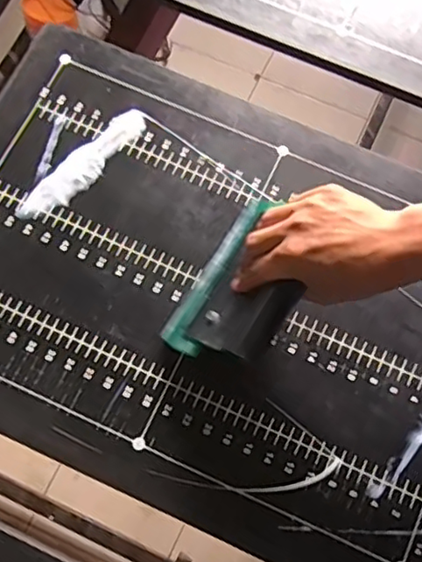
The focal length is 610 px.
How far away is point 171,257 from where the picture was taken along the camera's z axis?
602 millimetres

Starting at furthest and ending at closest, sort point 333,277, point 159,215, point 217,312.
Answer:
point 159,215
point 217,312
point 333,277

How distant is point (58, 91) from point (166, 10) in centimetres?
16.5

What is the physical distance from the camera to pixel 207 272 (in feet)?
1.925

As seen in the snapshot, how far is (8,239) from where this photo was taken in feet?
2.012

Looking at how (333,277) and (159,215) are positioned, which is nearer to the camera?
(333,277)

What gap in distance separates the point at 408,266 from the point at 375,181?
19.3 cm

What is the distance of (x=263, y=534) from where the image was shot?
51.9 centimetres

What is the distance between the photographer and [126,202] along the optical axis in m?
0.623

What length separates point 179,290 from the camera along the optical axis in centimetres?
59.1

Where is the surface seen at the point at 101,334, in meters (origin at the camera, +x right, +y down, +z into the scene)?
(-0.102, 0.051, 0.583)

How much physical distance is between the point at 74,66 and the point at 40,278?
0.235 meters

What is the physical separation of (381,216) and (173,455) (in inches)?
10.83

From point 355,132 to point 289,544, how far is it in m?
1.415

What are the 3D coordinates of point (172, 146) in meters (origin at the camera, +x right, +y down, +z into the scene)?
(-0.038, -0.137, 0.638)

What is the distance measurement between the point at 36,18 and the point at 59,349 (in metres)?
1.141

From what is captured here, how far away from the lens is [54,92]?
665 millimetres

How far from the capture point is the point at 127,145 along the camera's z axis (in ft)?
2.091

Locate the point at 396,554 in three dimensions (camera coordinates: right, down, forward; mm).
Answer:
(161, 237, 512)

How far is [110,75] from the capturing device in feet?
2.189

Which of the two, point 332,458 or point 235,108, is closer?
point 332,458

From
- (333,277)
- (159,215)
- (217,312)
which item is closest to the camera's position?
(333,277)

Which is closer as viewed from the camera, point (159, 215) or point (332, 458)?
point (332, 458)
